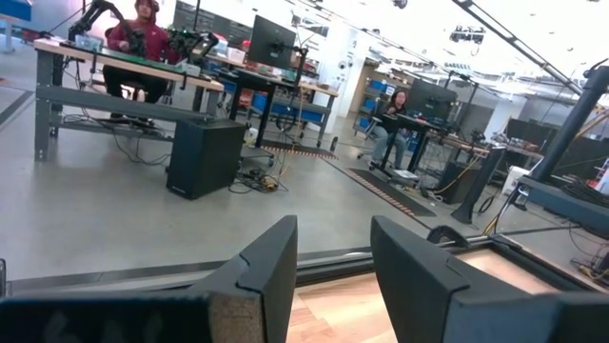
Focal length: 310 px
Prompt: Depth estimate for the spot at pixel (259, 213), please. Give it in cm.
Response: The camera is 250 centimeters from the spot at pixel (259, 213).

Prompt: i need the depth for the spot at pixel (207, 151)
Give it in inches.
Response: 91 inches or so.

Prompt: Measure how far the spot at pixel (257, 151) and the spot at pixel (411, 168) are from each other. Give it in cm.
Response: I get 251 centimeters.

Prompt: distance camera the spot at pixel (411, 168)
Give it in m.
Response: Roughly 4.85 meters from the viewpoint.

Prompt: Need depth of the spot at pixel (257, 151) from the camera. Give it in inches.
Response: Somewhere near 148 inches.

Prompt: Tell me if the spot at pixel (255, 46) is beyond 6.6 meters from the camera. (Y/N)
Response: N

